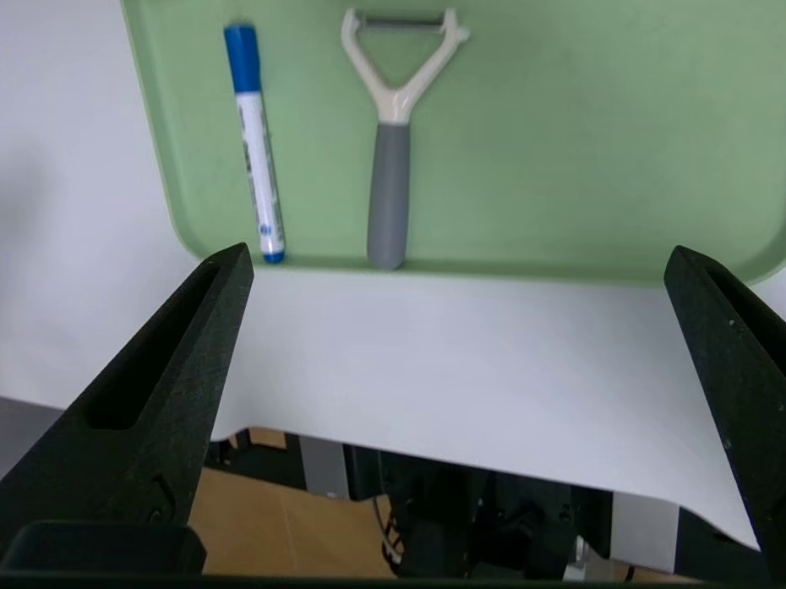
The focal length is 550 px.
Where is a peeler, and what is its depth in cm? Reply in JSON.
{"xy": [395, 100], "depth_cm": 29.5}
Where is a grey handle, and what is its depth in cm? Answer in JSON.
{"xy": [388, 215], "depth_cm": 31.4}
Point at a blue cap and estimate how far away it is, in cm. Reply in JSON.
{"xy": [241, 42], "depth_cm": 31.9}
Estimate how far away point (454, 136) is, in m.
0.302
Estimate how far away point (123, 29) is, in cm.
36.7
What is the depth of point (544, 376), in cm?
33.0
